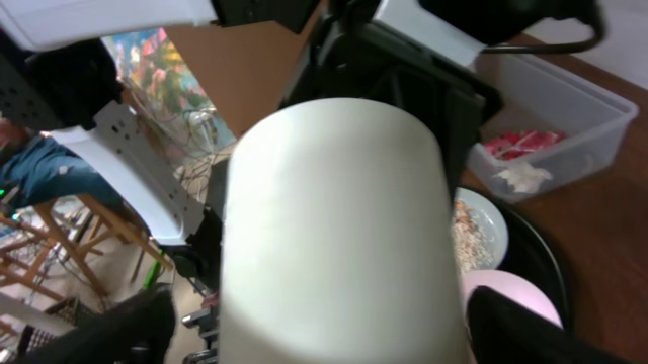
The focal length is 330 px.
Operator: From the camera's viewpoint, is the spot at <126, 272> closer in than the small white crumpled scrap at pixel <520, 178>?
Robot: no
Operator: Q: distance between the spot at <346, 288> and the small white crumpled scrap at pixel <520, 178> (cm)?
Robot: around 46.0 cm
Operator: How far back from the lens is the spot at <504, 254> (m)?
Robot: around 0.406 m
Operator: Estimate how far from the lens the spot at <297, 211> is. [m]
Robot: around 0.081 m
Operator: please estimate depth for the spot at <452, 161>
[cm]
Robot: around 12.5 cm
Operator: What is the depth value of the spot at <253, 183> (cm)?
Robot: around 9.2 cm
